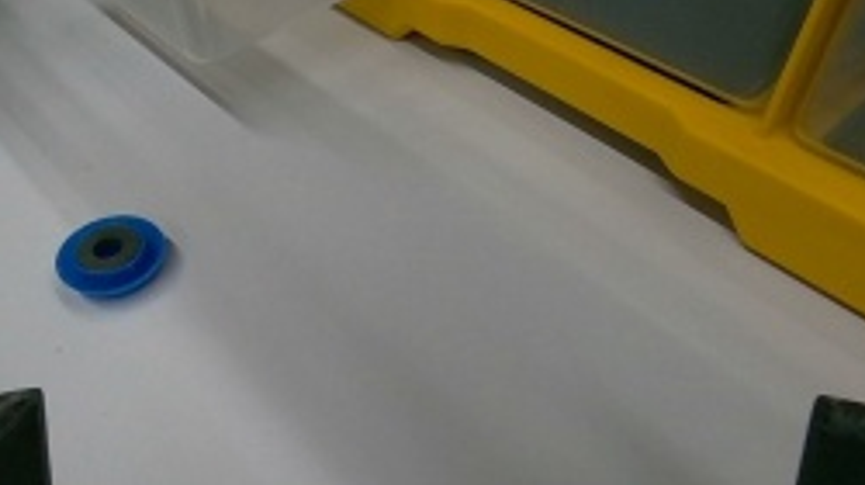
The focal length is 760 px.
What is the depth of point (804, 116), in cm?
18.0
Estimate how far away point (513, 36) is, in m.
0.23
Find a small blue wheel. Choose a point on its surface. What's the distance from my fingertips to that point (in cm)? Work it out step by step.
Where the fingertips would meet: pixel (400, 400), depth ~ 11.2 cm
Small blue wheel: pixel (115, 251), depth ~ 20.6 cm
Ahead = object depth - fingertip depth = 20.6 - 11.2 = 9.4 cm
Right of the fingertips ~ -7.1 cm
Down from the fingertips ~ -3.5 cm
Distance = sqrt(ahead**2 + right**2 + down**2) = sqrt(9.4**2 + (-7.1)**2 + (-3.5)**2) = 12.3 cm
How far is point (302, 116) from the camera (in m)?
0.24
